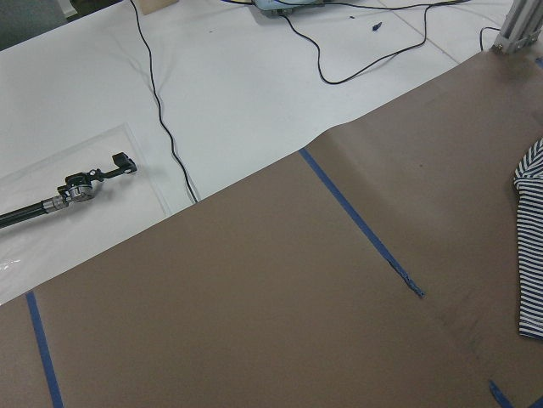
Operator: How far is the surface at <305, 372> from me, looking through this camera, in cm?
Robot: About 41.9cm.
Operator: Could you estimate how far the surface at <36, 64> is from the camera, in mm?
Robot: Roughly 867mm.
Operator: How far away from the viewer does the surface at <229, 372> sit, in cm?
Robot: Depth: 42.6cm.
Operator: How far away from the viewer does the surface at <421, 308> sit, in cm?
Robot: Roughly 44.3cm.
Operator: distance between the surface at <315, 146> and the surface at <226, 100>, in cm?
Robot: roughly 28.1cm
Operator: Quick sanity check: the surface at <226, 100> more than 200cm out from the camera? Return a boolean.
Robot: False
